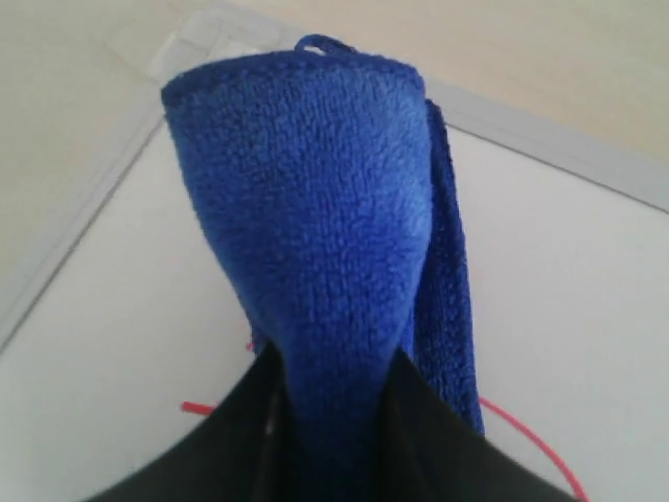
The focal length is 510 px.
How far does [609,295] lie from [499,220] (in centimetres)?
4.0

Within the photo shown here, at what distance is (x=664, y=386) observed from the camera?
149mm

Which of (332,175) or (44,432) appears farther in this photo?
(44,432)

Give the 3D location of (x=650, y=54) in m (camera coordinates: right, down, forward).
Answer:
(0.113, -0.063, 0.186)

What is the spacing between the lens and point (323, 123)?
9.0 cm

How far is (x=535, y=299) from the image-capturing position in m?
0.162

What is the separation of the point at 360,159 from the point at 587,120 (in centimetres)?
12.4

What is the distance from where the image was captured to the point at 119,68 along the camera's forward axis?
212mm

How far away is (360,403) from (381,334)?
1.2 cm

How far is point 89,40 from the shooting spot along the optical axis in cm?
21.8

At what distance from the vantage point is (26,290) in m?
0.179

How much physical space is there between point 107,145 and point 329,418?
151mm

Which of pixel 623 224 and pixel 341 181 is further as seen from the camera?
pixel 623 224

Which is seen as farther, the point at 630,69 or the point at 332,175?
the point at 630,69

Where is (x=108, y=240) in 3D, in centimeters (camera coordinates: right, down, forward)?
(-8.0, 0.3, 18.3)

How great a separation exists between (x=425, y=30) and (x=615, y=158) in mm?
83

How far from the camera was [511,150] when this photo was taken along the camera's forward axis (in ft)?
0.590

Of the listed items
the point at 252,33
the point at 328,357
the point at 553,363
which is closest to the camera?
the point at 328,357

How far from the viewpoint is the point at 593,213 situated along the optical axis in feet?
0.559

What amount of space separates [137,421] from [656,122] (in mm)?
195

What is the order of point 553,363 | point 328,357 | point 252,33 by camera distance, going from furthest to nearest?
point 252,33 > point 553,363 > point 328,357

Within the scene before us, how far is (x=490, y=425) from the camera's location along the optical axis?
0.150 m

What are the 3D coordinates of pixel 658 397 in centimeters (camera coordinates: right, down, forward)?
(9.3, 4.8, 14.9)
